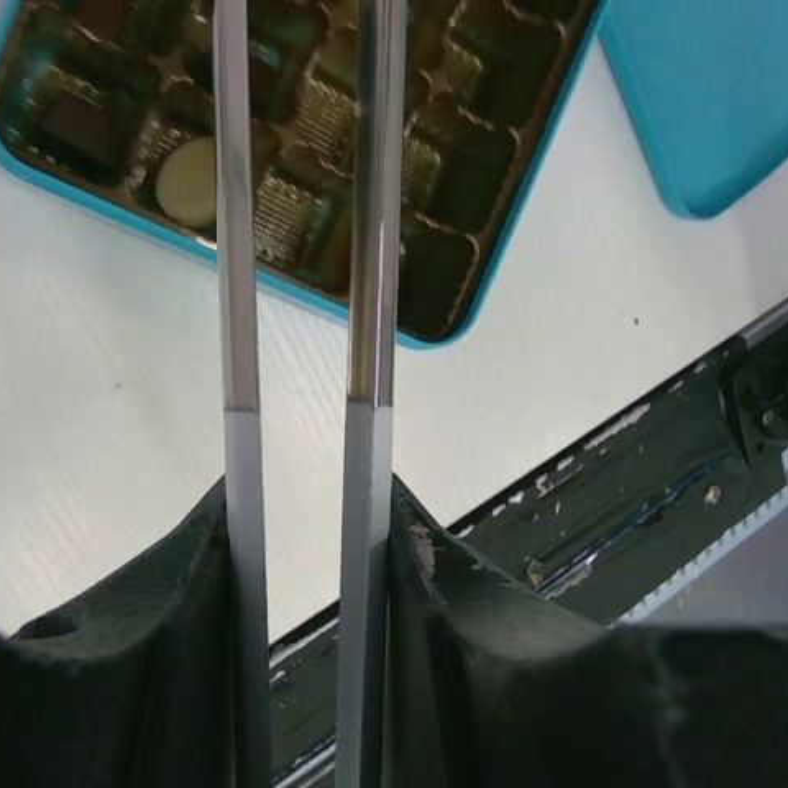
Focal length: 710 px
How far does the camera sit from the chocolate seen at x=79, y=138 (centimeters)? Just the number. 22.4
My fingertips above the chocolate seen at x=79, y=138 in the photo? no
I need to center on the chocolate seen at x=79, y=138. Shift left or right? left
